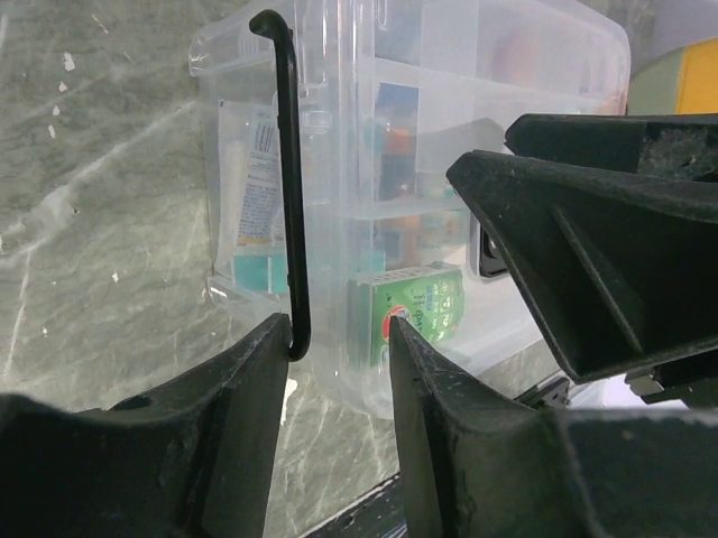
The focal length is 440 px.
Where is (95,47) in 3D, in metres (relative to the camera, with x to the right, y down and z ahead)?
(-0.116, -0.100, 0.192)

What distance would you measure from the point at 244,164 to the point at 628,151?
0.183 m

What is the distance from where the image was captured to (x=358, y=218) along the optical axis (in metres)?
0.143

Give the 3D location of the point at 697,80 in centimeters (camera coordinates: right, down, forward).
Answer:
(32.3, -18.3, 41.4)

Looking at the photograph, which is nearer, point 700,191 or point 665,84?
point 700,191

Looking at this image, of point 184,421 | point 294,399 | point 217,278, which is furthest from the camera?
point 294,399

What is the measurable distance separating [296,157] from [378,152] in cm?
2.9

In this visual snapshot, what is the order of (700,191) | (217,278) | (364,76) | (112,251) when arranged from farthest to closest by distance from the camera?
1. (217,278)
2. (112,251)
3. (364,76)
4. (700,191)

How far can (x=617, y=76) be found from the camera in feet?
0.810

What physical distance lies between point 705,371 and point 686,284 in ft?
0.122

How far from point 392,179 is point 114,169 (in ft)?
0.460

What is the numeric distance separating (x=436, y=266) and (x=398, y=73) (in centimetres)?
7.3

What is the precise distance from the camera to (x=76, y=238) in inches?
7.97

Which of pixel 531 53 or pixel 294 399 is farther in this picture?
pixel 294 399

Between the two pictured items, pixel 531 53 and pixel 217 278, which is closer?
pixel 531 53

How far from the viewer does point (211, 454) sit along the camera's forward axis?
7.3 cm

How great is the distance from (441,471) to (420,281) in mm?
105

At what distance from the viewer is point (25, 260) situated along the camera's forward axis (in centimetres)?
19.2

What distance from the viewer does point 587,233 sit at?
12.4cm

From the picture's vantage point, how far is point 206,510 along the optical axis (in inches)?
2.76

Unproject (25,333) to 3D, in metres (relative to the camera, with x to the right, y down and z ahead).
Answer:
(-0.151, 0.028, 0.197)

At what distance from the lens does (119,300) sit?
221mm

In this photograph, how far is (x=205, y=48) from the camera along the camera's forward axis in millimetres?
223
